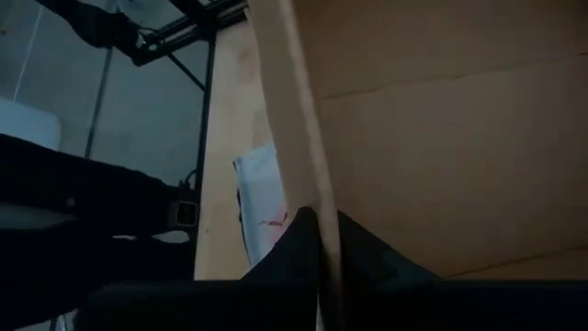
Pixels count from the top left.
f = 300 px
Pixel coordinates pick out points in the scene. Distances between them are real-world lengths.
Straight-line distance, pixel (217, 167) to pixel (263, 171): 11 cm.
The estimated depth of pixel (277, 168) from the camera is 50 cm.
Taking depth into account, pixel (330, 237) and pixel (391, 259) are 2 cm apart.
